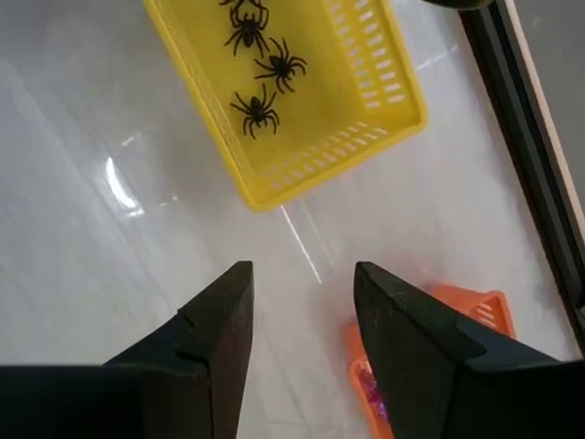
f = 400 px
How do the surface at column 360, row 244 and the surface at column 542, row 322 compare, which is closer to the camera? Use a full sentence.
Of the surface at column 360, row 244 and the surface at column 542, row 322, the one in front from the camera's view is the surface at column 360, row 244.
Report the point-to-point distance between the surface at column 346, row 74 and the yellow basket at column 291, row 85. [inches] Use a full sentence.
The real-world distance between the surface at column 346, row 74 and the yellow basket at column 291, row 85 is approximately 1.5 inches.
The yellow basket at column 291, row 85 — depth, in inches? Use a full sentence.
Along the camera's viewing axis, the yellow basket at column 291, row 85 is 10.0 inches out.
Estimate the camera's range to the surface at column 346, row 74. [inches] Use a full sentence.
The surface at column 346, row 74 appears at a camera distance of 10.2 inches.
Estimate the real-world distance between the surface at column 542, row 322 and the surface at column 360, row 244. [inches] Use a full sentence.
distance from the surface at column 542, row 322 to the surface at column 360, row 244 is roughly 7.3 inches
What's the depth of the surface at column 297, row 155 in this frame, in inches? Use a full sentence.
The distance from the camera to the surface at column 297, row 155 comes out to 10.3 inches.
